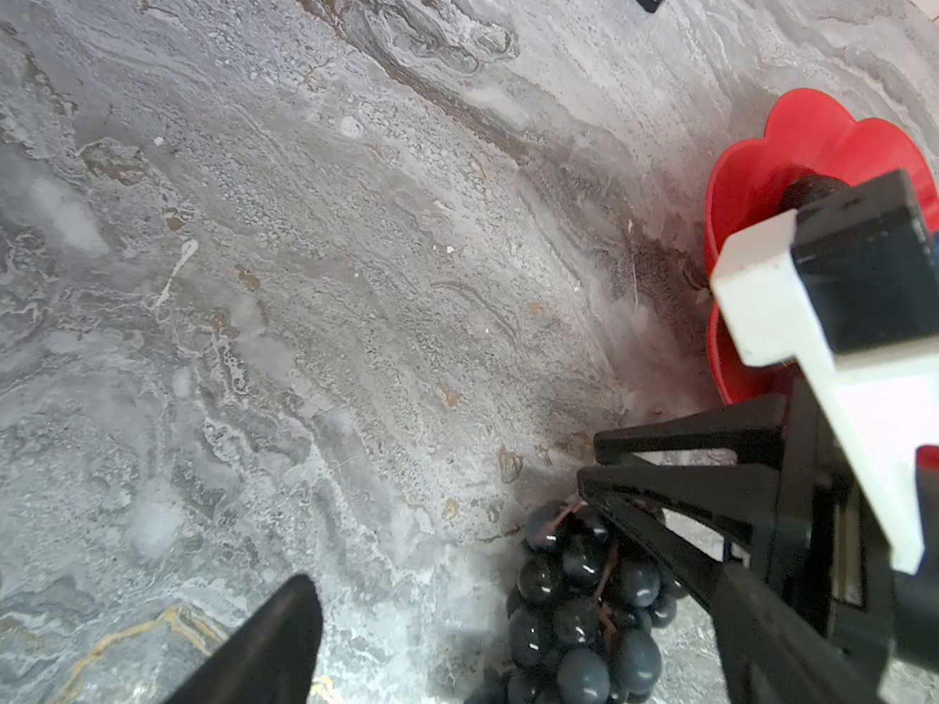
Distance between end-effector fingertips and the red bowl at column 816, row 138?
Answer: about 12.1 in
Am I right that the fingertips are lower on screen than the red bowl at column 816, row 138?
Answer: yes
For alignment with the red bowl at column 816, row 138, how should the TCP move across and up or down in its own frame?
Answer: right: 7.3 in, then up: 2.0 in
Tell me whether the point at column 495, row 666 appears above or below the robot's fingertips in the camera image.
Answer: below
